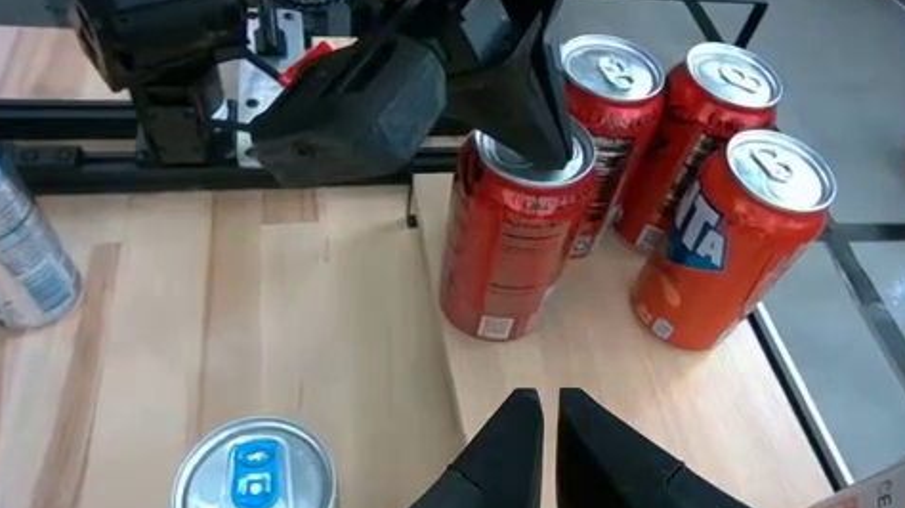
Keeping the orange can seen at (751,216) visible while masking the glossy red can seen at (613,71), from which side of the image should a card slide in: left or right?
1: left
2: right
1: left
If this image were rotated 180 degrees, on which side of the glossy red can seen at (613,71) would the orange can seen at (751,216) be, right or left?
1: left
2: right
1: left
